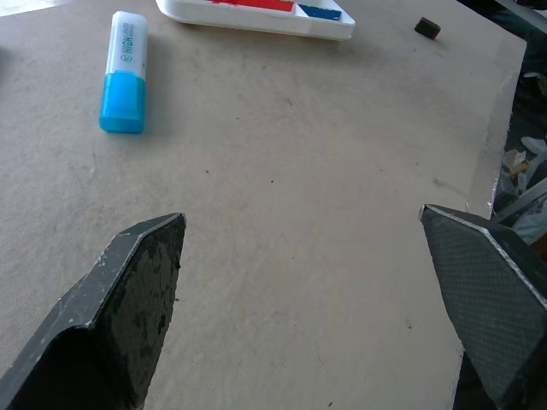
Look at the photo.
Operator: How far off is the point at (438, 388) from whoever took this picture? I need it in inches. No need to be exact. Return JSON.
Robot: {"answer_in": 6}
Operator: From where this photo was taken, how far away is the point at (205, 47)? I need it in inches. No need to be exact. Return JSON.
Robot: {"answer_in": 10}
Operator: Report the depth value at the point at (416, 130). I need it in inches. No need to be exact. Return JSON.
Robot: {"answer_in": 11}
